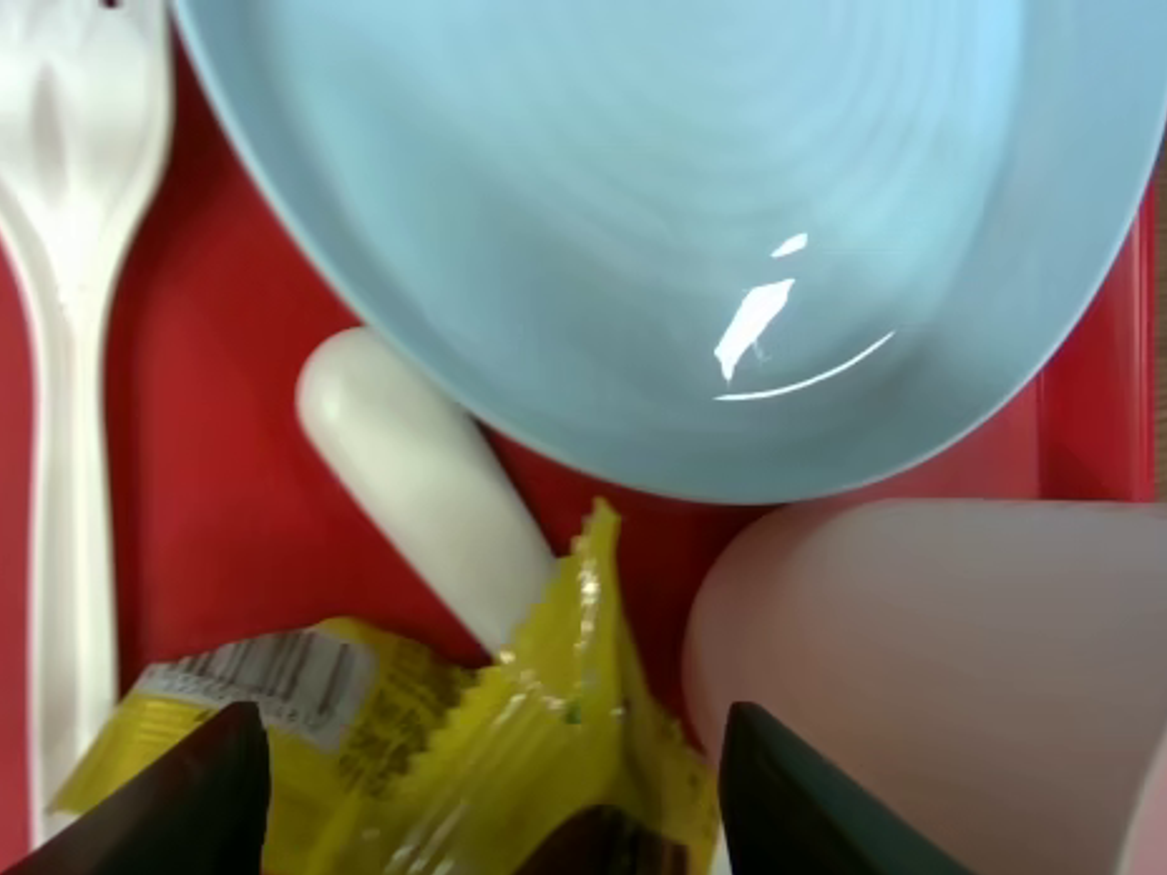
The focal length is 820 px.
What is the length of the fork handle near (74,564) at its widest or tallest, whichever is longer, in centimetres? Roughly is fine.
6 cm
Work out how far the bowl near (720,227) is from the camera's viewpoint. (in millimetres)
146 mm
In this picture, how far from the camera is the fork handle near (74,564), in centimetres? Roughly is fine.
11 cm
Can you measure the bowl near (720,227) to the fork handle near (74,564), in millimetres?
118 mm
